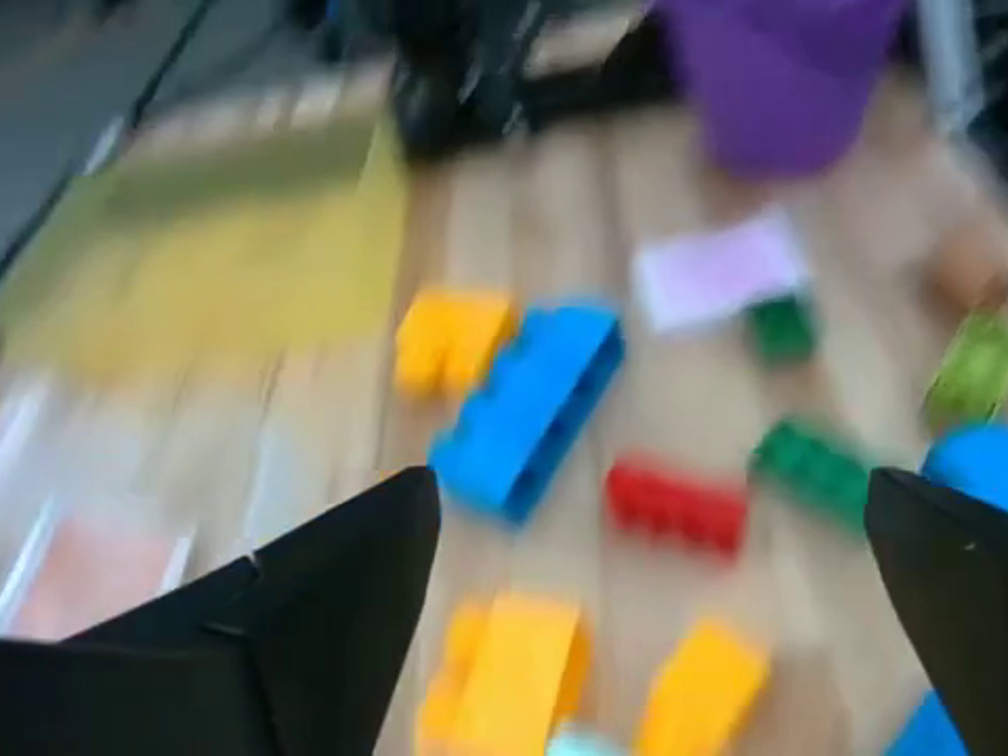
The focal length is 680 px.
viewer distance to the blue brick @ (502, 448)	34 centimeters
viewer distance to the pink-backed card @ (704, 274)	41 centimeters
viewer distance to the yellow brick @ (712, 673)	26 centimeters
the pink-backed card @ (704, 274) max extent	10 centimeters
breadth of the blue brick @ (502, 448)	6 centimeters
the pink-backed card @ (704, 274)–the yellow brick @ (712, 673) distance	23 centimeters
